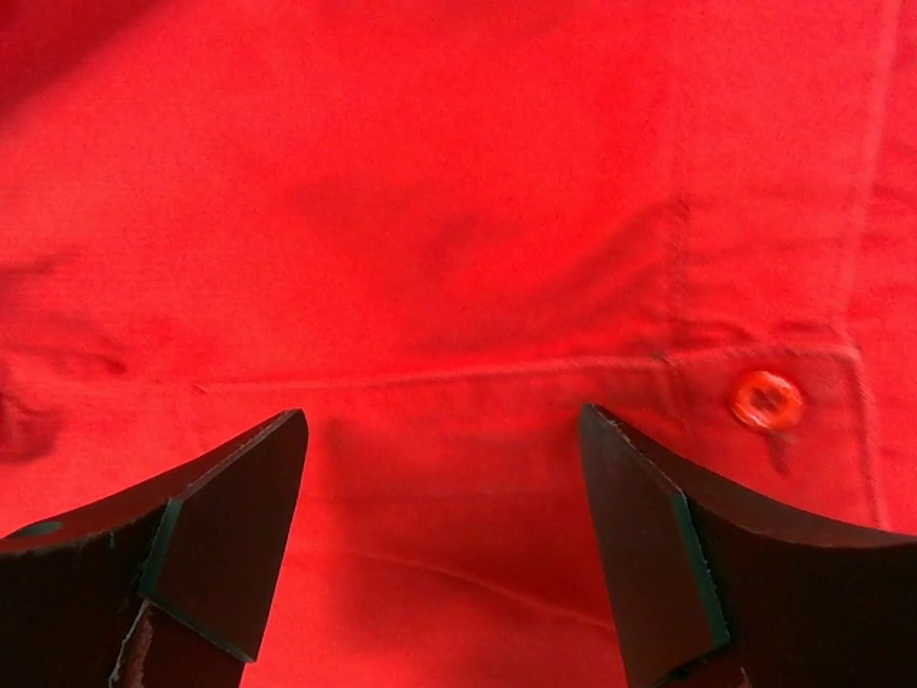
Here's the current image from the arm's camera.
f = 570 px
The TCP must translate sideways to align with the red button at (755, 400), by 8 cm right.
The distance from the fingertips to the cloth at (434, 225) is 5 cm.
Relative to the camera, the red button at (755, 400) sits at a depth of 14 cm.
